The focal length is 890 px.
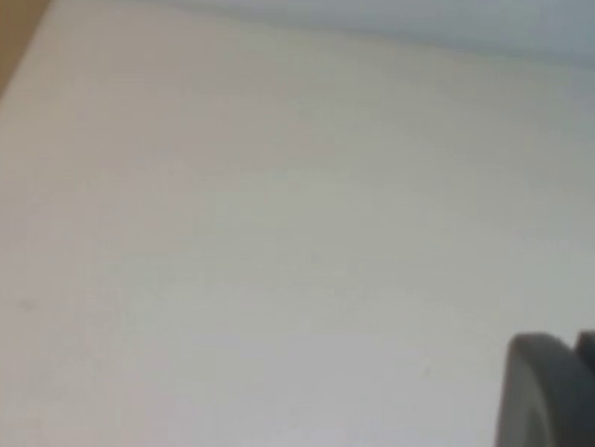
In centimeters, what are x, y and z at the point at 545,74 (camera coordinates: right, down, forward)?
(19.0, -11.5, 71.3)

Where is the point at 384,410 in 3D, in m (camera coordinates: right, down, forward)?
(0.033, 0.072, 0.348)

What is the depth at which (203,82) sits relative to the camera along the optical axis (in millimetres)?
598

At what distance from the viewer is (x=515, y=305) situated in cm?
42.7

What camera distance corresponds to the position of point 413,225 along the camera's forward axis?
0.478 metres

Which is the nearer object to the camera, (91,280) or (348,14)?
(91,280)

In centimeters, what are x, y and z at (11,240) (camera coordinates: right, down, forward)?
(-13.1, 0.8, 40.3)

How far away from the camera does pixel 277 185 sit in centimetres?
49.0

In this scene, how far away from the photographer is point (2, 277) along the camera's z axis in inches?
14.89

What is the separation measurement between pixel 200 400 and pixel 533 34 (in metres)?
0.503

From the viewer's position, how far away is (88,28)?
64.8 cm

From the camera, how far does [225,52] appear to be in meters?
0.650

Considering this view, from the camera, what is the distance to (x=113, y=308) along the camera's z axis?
37.2 centimetres

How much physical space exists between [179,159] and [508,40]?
0.348m

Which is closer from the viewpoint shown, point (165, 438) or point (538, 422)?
point (538, 422)

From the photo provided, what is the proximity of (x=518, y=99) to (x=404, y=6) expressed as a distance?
125 mm

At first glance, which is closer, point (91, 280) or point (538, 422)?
point (538, 422)

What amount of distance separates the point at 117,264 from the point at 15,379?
3.45 inches

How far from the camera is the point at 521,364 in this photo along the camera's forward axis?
0.364 feet

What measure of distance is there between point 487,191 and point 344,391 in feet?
0.698

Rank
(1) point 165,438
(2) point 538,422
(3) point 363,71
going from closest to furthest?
(2) point 538,422
(1) point 165,438
(3) point 363,71

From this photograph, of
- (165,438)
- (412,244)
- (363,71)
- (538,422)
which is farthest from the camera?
(363,71)

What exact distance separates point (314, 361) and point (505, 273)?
0.433 feet
